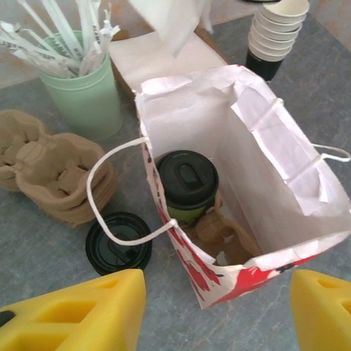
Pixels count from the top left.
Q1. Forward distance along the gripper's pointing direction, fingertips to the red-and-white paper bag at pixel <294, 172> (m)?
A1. 0.193

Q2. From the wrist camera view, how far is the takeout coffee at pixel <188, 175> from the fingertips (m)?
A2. 0.287

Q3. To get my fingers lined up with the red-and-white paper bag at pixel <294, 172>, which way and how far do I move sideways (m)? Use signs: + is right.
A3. 0.077

